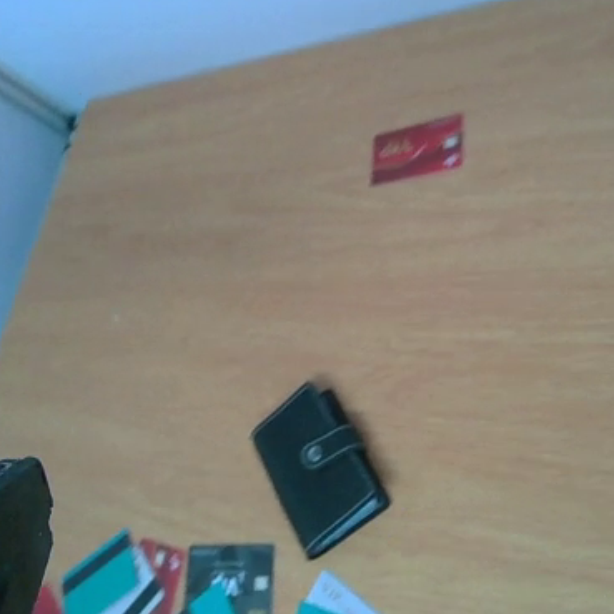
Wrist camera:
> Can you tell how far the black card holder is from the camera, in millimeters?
Roughly 479 mm
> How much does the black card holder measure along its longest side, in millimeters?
Roughly 110 mm
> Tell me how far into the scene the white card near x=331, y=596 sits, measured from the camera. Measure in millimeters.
Roughly 453 mm
